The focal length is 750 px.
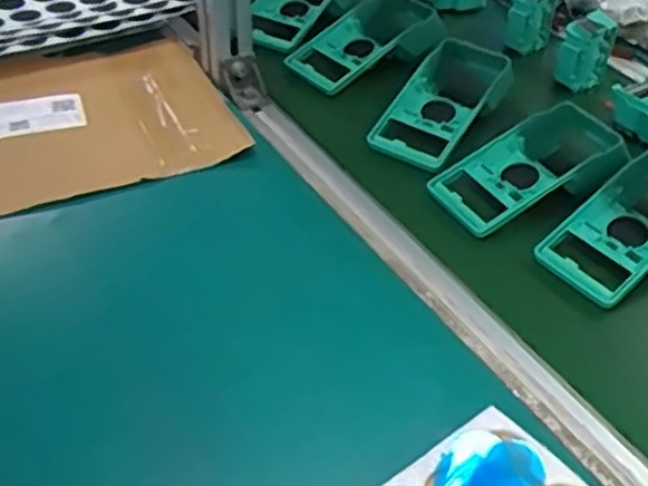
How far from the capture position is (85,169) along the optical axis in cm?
75.9

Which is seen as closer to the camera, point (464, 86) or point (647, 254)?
point (647, 254)

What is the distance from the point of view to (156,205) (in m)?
0.685

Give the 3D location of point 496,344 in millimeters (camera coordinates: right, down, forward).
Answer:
(128, 75, 547)

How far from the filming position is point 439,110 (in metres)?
0.762

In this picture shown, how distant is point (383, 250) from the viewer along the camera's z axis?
2.025 ft

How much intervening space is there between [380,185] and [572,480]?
1.280 ft

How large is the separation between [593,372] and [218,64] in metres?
0.473

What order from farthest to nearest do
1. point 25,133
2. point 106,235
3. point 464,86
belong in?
point 464,86, point 25,133, point 106,235

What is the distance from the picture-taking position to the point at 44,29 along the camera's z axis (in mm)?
815

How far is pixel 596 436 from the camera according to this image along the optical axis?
484mm

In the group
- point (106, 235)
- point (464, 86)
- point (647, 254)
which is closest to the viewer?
point (647, 254)

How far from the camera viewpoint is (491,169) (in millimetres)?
685

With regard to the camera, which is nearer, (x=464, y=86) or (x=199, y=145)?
(x=199, y=145)

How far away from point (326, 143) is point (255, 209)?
0.129 metres

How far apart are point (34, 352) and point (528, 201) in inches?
17.13

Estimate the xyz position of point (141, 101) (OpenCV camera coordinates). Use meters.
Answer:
(-0.184, -0.144, 0.787)

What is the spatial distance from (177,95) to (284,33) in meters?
0.164

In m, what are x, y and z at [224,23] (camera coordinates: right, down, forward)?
(-0.098, -0.219, 0.764)

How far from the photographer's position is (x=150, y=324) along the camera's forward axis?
2.230ft

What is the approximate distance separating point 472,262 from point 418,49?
324 millimetres

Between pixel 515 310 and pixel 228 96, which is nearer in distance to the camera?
pixel 515 310

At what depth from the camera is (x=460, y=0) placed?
3.294 feet
